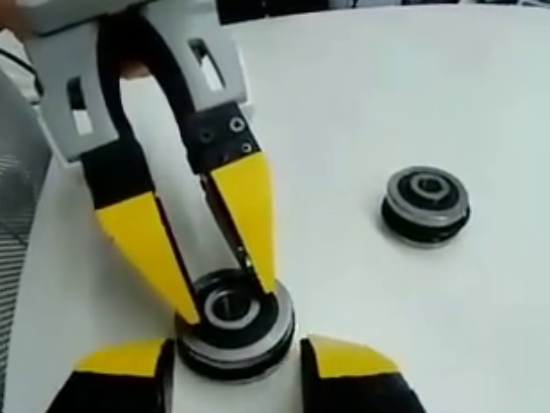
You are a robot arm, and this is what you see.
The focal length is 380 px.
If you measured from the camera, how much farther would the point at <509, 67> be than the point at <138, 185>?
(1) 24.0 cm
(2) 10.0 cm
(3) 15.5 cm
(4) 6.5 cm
(1)
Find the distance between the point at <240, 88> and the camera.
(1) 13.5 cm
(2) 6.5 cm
(1)
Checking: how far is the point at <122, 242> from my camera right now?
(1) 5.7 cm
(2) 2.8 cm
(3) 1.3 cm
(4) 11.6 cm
(4)
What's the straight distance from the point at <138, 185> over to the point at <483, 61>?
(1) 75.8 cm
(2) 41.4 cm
(2)
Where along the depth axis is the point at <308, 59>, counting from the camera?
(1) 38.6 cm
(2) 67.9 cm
(1)
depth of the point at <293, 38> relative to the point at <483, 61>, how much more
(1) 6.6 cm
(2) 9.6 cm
(2)
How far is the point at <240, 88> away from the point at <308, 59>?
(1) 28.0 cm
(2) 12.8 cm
(1)
